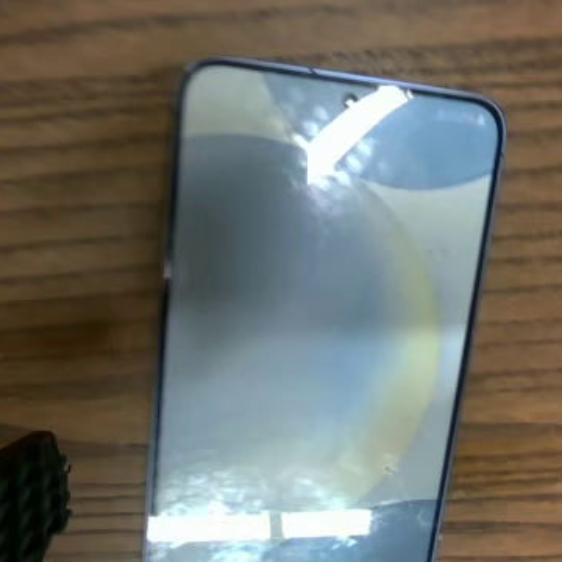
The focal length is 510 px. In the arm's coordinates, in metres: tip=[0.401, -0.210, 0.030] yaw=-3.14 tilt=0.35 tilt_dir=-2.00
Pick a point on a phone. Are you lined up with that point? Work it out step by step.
Phone: at (336, 169)
Spot straight below the gripper: (287, 405)
Gap right in the image ≈ 0.011 m
Gap up in the image ≈ 0.056 m
Image right, in the arm's axes = (cos(yaw), sin(yaw)) = (cos(-3.14), sin(-3.14)) = (-1.000, -0.002)
Image up, in the arm's axes = (-sin(yaw), cos(yaw)) = (0.002, -1.000)
Move = gap right × image right + gap up × image up = 0.011 × (-1.000, -0.002) + 0.056 × (0.002, -1.000) = (-0.011, -0.056) m
New position = tip + move = (0.401, -0.210) + (-0.011, -0.056) = (0.390, -0.266) m
Length of the move = √((-0.011)² + (-0.056)²) = 0.057 m
Lined up (within 0.02 m)? 0.057 ≥ 0.02, so no
